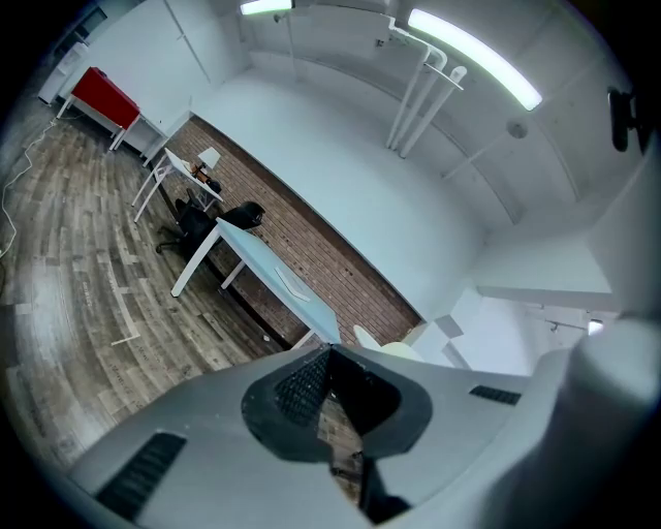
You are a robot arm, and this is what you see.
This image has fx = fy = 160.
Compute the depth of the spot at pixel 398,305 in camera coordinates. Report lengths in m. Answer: That's 1.868 metres.
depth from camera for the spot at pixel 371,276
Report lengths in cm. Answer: Approximately 187.4 centimetres.
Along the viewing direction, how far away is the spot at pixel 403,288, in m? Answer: Its depth is about 1.742 metres.
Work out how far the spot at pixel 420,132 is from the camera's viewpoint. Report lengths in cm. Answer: Somewhere near 137.5 centimetres.
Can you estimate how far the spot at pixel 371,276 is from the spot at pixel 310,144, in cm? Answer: approx 194.3 centimetres
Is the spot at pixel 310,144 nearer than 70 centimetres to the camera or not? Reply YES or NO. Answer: NO
